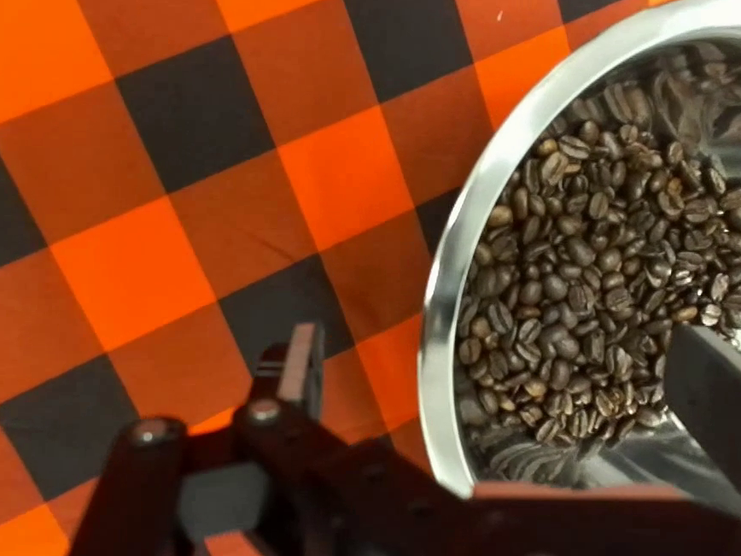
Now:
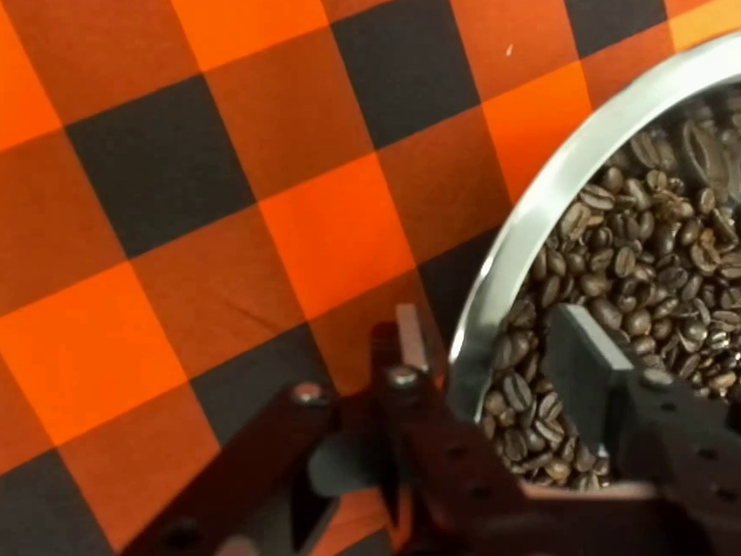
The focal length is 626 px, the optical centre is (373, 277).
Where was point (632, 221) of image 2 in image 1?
[605, 169]
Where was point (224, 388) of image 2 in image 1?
[247, 307]
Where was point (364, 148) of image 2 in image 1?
[369, 101]
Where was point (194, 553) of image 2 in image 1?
on the gripper
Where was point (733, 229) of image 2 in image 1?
[699, 179]
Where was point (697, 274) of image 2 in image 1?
[664, 218]
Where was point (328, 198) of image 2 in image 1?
[337, 145]
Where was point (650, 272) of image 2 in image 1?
[621, 216]
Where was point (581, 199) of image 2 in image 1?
[560, 149]
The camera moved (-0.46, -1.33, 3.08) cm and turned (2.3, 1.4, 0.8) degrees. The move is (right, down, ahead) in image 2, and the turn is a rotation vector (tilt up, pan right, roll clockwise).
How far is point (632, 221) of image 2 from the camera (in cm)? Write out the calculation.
Match in image 1: (605, 169)
Lens distortion: small
With the camera's turn undone = (605, 169) rotated by (-2.3, -1.4, -0.8) degrees = (585, 192)
Parallax in x = 585 − 632 = -47 px
Pixels from centre = 585 − 373 = 212 px
Depth = (focal length × move right − pixels from centre × move ahead) / parallax = (626 × (-0.46) − 212 × 3.08) / (-47) = (-287.96 − 652.96) / (-47) = -940.92 / (-47) = 20.0 cm
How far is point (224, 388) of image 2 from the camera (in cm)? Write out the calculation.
Match in image 1: (247, 307)
Lens distortion: small
With the camera's turn undone = (247, 307) rotated by (-2.3, -1.4, -0.8) degrees = (231, 334)
Parallax in y = 334 − 388 = -54 px
Pixels from centre = 334 − 277 = 57 px
Depth = (focal length × move down − pixels from centre × move ahead) / parallax = (626 × (-1.33) − 57 × 3.08) / (-54) = (-832.58 − 175.56) / (-54) = -1008.14 / (-54) = 18.7 cm
